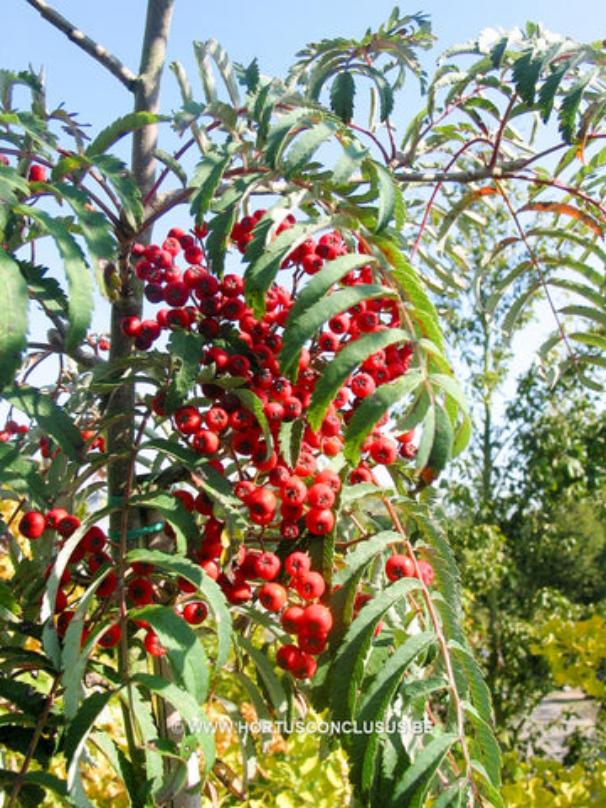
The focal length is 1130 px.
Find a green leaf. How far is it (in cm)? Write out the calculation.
Position in the image: (381, 707)
Edges: (354, 780), (411, 635)
Span in the image = sqrt((411 - 354)^2 + (780 - 635)^2) = 156 px
Real span: about 5.1 cm
Depth = focal length * real span / span in the image = 1130 * 5.1 / 156 = 36.9 cm
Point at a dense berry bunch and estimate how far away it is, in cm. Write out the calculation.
Position in the image: (249, 443)
Edges: (165, 652), (287, 217)
Span in the image = sqrt((287 - 165)^2 + (652 - 217)^2) = 452 px
Real span: about 16.8 cm
Depth = focal length * real span / span in the image = 1130 * 16.8 / 452 = 42.0 cm
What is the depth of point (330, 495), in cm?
40.3
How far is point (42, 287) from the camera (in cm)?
41.2
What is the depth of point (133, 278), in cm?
46.4
